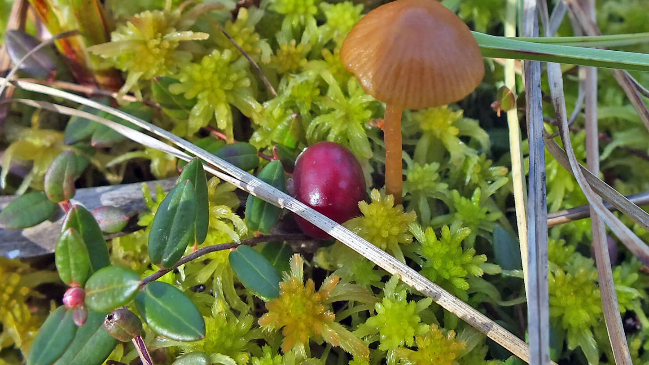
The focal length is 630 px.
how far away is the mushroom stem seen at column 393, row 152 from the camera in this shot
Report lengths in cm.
9 centimetres

